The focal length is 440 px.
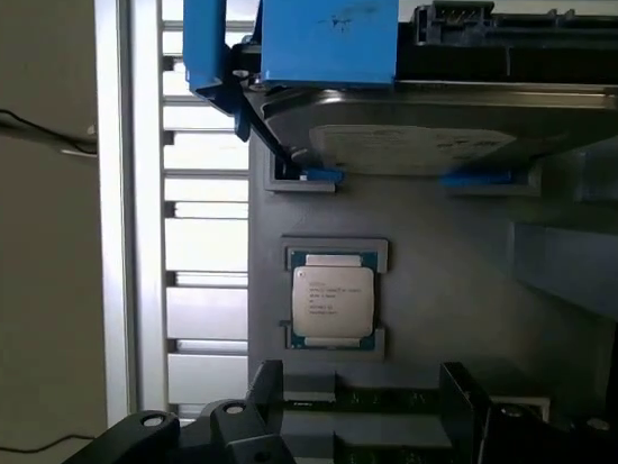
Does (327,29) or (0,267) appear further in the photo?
(0,267)

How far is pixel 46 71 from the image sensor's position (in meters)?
1.081

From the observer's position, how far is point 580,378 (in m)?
0.230

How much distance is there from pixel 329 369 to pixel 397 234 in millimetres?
82

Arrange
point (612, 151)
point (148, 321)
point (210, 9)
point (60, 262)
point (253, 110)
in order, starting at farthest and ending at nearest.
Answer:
point (60, 262), point (148, 321), point (612, 151), point (253, 110), point (210, 9)

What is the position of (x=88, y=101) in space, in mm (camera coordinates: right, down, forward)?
(-523, -309, 1073)

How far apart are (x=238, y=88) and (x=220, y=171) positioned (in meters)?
0.154

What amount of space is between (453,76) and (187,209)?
19.0 centimetres

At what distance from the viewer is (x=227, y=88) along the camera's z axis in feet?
0.293

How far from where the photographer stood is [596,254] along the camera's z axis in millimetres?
149

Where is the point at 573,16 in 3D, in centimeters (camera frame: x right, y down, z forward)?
(5.2, -4.2, 8.5)

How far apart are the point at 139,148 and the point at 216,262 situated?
0.246 ft

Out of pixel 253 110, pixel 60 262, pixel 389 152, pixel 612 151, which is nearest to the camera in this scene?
pixel 253 110

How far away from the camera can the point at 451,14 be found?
3.40 inches

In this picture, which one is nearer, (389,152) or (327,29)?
(327,29)

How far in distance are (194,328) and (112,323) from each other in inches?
1.81

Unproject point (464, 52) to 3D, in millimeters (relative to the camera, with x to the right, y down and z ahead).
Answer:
(30, -35, 86)

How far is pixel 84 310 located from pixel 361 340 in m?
1.050

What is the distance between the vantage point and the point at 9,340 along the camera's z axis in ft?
3.669

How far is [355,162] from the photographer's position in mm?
186

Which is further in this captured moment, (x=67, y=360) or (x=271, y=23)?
(x=67, y=360)

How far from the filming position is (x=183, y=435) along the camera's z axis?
0.098 metres

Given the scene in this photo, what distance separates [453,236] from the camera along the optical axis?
232mm
